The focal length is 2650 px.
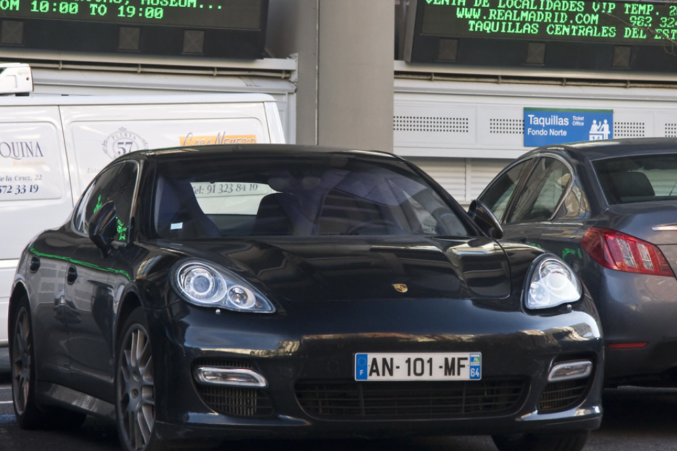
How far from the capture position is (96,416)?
11.5 meters

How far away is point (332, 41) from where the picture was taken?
36394mm

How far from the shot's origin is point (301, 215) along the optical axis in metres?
11.8

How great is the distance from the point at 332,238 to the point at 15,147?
7444mm

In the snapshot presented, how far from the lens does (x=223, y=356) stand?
383 inches

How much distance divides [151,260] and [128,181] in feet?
6.13

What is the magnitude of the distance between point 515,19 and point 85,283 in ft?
93.9

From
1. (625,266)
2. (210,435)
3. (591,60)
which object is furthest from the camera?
(591,60)

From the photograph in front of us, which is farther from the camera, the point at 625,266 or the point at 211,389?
the point at 625,266

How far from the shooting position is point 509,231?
15.1 metres

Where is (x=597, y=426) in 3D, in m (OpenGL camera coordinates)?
(1.05, -0.81, -10.72)

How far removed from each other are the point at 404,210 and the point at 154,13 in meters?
24.6

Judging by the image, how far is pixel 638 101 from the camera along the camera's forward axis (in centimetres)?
4255

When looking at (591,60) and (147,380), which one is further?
(591,60)

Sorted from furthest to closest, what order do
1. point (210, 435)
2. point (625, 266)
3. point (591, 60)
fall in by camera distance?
point (591, 60), point (625, 266), point (210, 435)

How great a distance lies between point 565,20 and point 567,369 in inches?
1200

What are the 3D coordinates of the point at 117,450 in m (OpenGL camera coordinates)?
(-0.99, -1.01, -11.92)

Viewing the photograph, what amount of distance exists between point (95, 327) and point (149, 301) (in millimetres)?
1325

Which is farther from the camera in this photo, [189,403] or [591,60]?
[591,60]

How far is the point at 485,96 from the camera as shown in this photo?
135 ft

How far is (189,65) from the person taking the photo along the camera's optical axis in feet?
123

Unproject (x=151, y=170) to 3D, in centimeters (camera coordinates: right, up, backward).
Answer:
(-85, 25, -1215)

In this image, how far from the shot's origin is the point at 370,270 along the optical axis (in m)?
10.4
